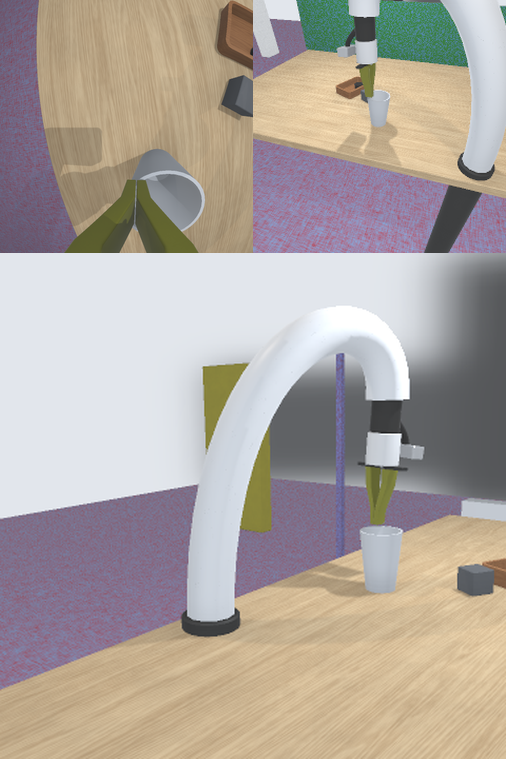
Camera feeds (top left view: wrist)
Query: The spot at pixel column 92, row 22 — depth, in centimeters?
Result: 21.2cm
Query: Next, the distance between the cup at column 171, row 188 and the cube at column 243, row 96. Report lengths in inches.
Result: 6.0in
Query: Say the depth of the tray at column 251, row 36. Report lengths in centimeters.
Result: 18.2cm
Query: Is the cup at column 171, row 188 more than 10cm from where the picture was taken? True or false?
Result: true
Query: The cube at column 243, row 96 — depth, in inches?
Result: 6.4in
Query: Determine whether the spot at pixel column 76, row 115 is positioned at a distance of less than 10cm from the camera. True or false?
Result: false
